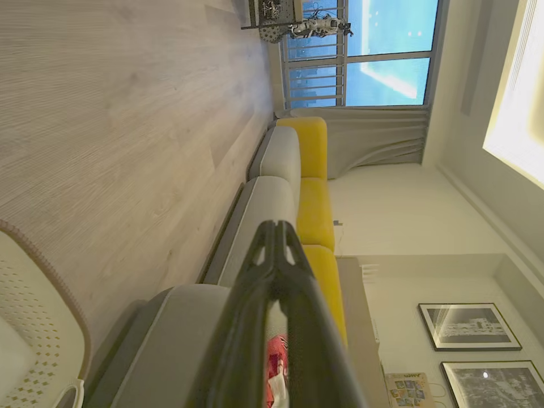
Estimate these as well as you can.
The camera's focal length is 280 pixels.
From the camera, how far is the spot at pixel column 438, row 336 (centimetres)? About 207.7 centimetres.
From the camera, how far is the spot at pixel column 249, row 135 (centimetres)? About 225.0 centimetres.
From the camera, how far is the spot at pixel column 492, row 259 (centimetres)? About 241.7 centimetres.
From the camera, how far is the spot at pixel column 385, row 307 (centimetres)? About 233.0 centimetres.
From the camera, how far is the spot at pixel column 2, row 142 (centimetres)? About 45.2 centimetres.
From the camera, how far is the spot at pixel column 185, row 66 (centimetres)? About 112.7 centimetres.
